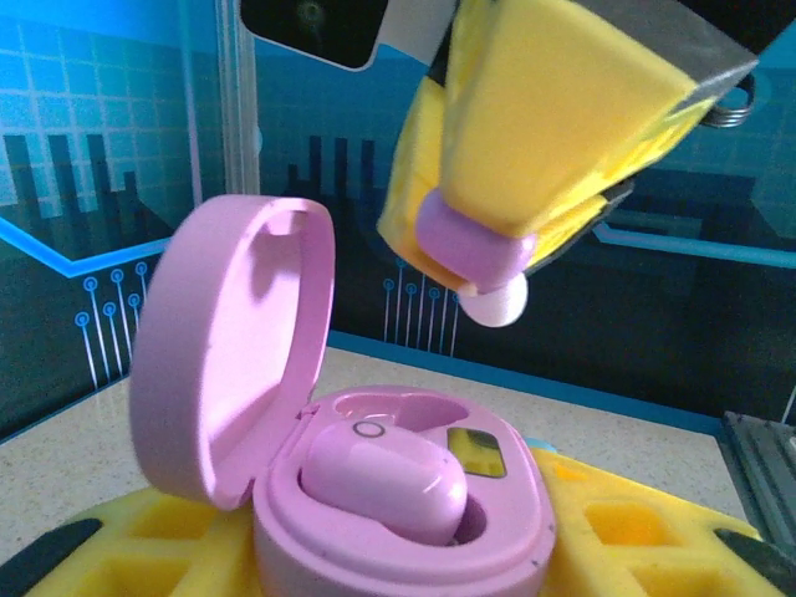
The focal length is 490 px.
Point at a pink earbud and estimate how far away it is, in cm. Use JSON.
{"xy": [377, 472], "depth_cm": 5.8}
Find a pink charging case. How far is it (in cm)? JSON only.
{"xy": [230, 341], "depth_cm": 7.3}
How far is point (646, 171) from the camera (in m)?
0.57
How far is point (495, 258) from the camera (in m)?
0.08
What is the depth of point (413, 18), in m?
0.15
